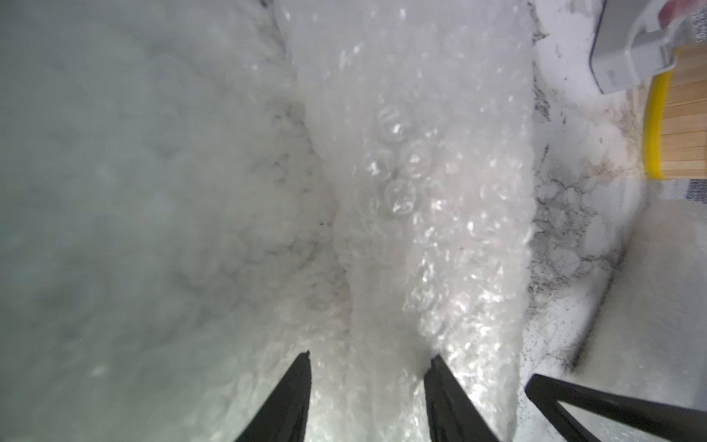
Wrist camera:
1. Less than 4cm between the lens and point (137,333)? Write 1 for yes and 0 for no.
0
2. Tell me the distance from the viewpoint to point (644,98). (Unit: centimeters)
28.1cm
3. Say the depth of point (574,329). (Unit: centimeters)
27.8cm
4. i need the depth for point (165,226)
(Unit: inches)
3.2in
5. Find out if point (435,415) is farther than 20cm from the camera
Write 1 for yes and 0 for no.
0
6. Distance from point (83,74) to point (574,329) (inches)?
16.2in
